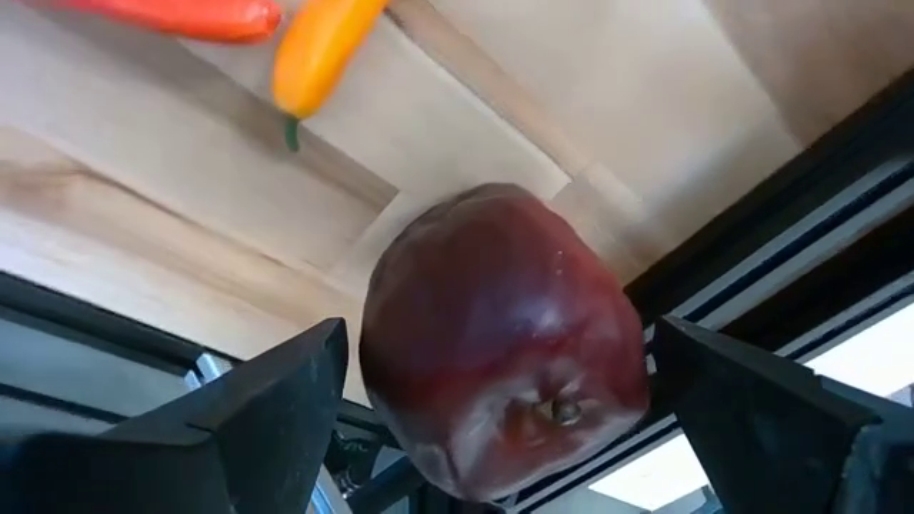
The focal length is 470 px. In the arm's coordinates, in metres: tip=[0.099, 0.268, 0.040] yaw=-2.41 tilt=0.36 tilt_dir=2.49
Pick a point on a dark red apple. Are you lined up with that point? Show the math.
Dark red apple: pixel (499, 356)
Going straight down, the gripper lands at: (511, 337)
Error right in the picture ~ -0.005 m
Error up in the picture ~ 0.011 m, ignoring height (the point only appears below the landing spot because of the viewpoint)
Picture right, in the arm's axes = (cos(yaw), sin(yaw)) = (cos(-2.41), sin(-2.41)) = (-0.744, -0.668)
Picture up, in the arm's axes = (-sin(yaw), cos(yaw)) = (0.668, -0.744)
Move = error right * picture right + error up * picture up = -0.005 * (-0.744, -0.668) + 0.011 * (0.668, -0.744) = (0.011, -0.005) m
New position = tip + move = (0.099, 0.268) + (0.011, -0.005) = (0.110, 0.263) m
Distance to move = sqrt(0.011**2 + (-0.005)**2) = 0.012 m
Lined up (within 0.02 m)? 0.012 < 0.02, so yes
